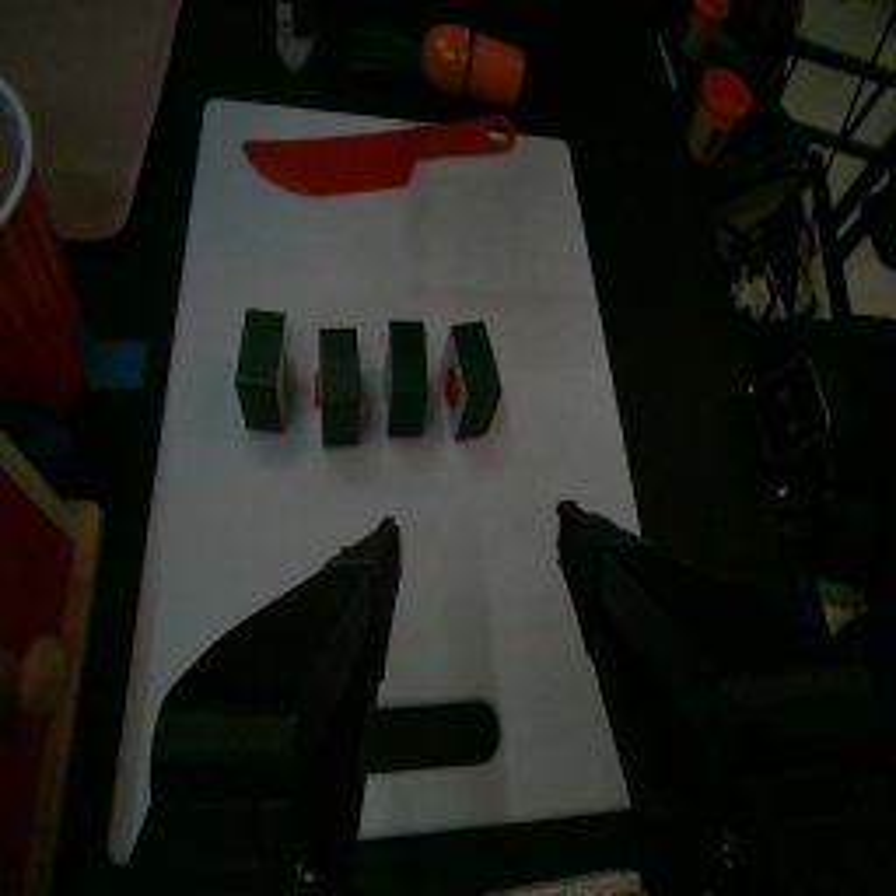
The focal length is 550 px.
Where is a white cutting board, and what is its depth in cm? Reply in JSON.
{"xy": [568, 435], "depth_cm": 32.8}
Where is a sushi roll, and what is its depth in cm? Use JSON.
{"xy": [341, 390], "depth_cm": 26.9}
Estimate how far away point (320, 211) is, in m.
0.34
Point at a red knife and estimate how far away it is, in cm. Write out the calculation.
Position in the image: (386, 155)
Endpoints: (262, 171), (512, 146)
Span in pixels = sqrt((512 - 262)^2 + (171 - 146)^2) = 251 px
Physical span ≈ 17.4 cm
Depth = focal length * physical span / span in pixels = 550 * 17.4 / 251 = 38.1 cm
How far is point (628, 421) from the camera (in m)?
0.34
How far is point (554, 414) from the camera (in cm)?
33.0
